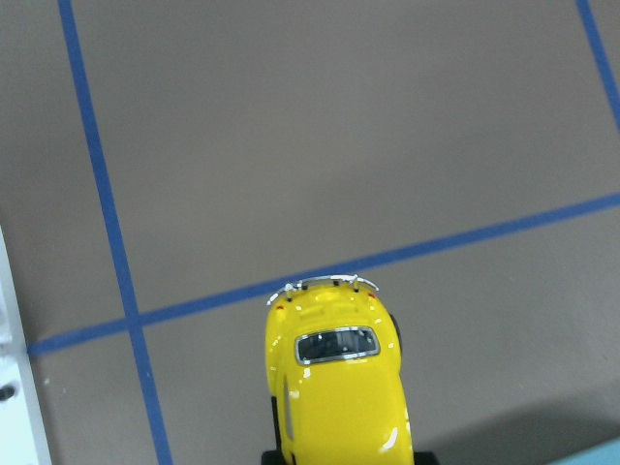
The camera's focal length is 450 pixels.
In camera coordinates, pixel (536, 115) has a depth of 34 cm.
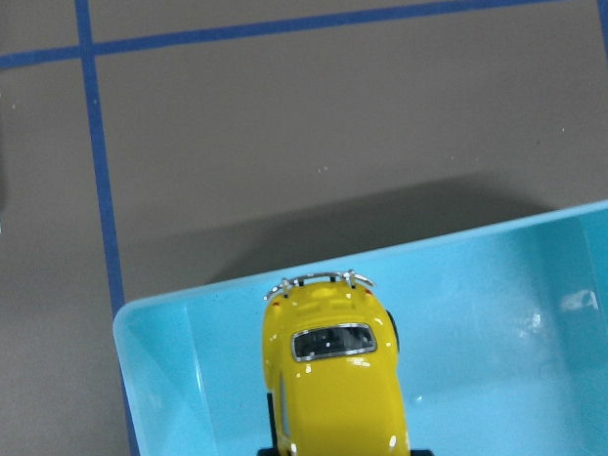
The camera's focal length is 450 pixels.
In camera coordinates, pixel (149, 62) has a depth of 34 cm.
